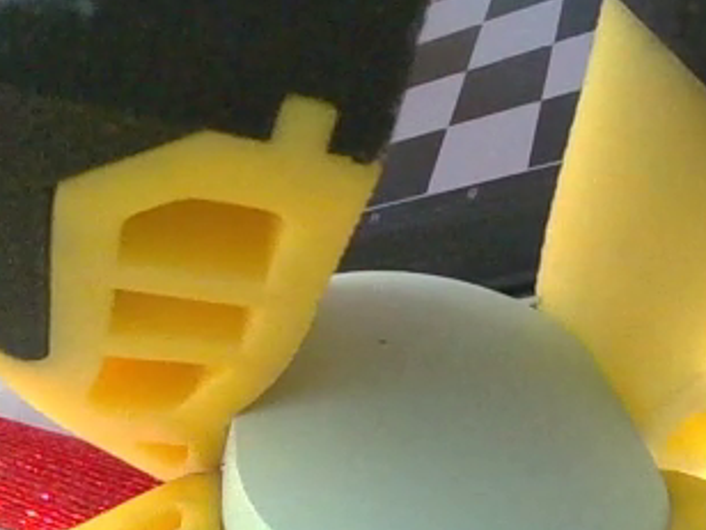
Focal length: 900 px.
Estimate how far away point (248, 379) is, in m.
0.077
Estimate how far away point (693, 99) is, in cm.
9.2
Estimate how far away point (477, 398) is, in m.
0.084
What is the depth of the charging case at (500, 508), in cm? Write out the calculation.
Actual size ≈ 3.7 cm
Edges: (223, 508), (668, 508)
Size in the image = 668 - 223 = 445 px
Distance from the camera = focal length × actual size / size in the image = 900 × 3.7 / 445 = 7.5 cm
